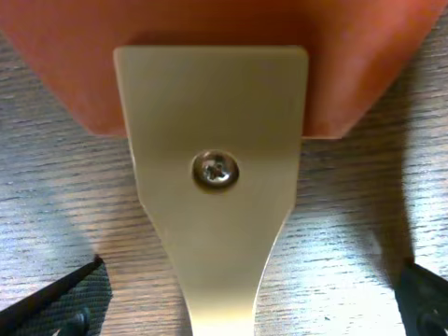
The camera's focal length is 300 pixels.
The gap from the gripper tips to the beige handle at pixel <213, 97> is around 6.2 cm.
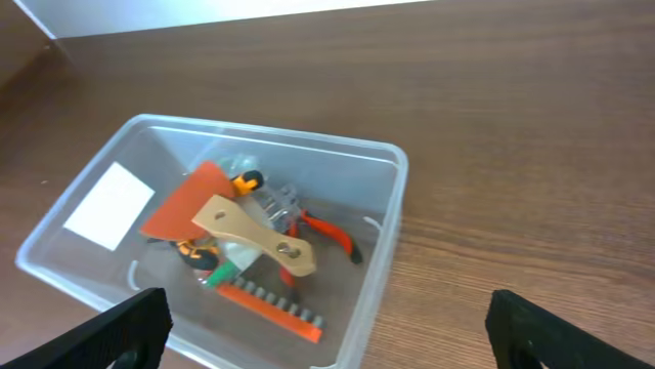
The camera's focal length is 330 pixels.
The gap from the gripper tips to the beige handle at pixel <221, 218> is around 23.0 cm.
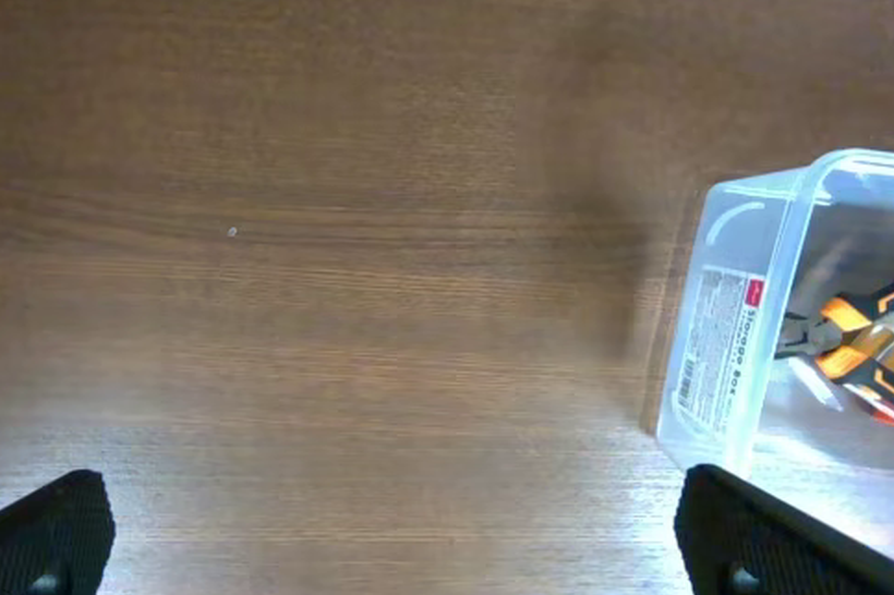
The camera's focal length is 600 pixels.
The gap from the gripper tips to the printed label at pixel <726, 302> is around 25.8 cm.
